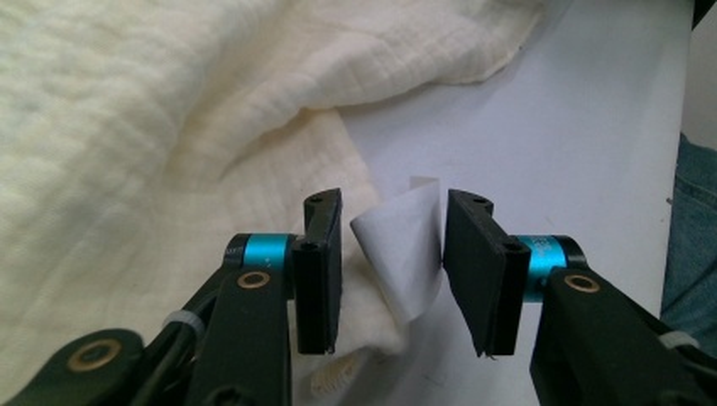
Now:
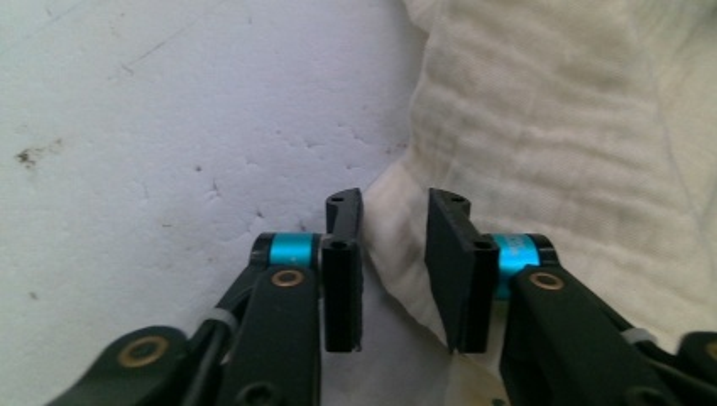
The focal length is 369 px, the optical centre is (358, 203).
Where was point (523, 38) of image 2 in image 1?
out of view
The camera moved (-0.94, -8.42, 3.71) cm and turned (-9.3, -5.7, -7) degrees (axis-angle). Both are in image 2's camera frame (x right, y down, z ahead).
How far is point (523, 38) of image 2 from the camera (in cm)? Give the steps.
In image 1: out of view, so can't triangulate
Depth by eye ≈ 13.2 cm
